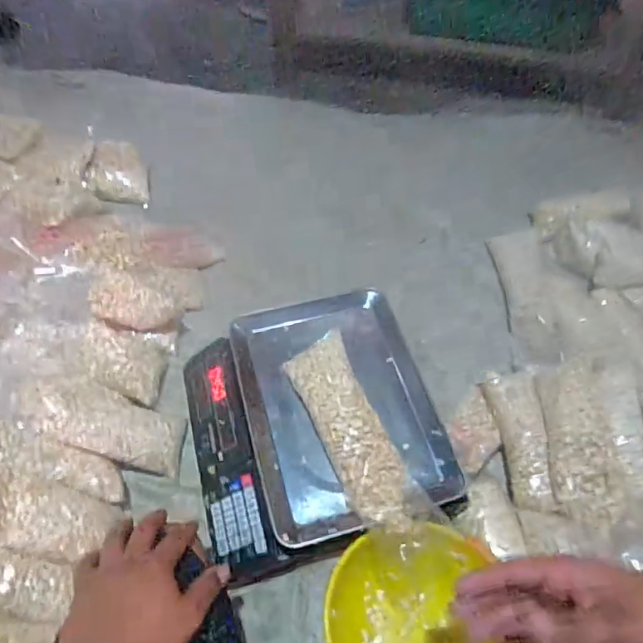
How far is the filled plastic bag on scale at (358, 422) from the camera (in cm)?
63.5
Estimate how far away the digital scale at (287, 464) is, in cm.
70.0
